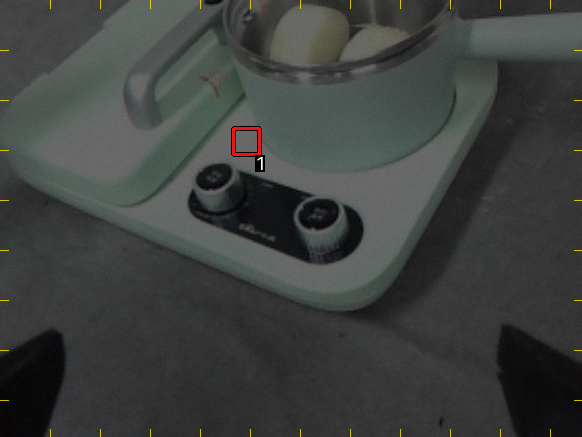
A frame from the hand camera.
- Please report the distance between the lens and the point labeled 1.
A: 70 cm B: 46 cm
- B
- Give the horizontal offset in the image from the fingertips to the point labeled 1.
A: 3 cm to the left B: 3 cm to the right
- A
